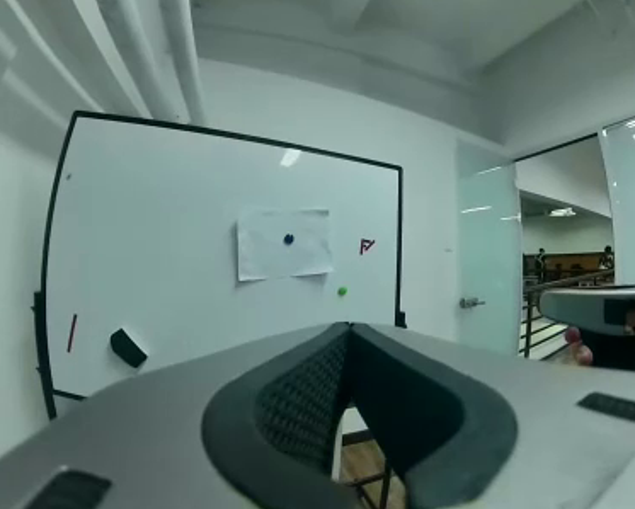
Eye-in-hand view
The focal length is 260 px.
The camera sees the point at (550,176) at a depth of 241 centimetres.
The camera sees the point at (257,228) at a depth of 81 centimetres.
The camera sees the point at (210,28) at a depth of 140 centimetres.
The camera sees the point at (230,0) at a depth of 141 centimetres.
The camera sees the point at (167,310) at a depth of 74 centimetres.
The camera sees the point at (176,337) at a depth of 75 centimetres.
